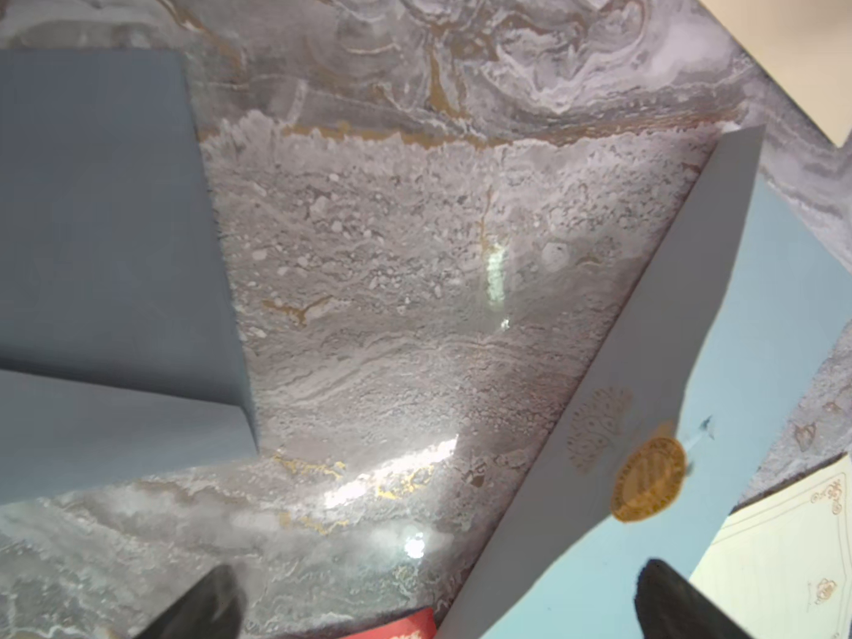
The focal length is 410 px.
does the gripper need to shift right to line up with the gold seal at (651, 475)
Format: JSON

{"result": true}

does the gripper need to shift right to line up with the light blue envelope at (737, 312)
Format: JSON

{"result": true}

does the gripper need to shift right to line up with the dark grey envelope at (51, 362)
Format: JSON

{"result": false}

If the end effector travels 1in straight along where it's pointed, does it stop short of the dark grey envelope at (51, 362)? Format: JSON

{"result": true}

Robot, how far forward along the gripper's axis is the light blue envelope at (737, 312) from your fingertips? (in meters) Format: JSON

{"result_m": 0.100}

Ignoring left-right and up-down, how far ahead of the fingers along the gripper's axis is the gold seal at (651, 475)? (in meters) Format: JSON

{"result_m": 0.019}

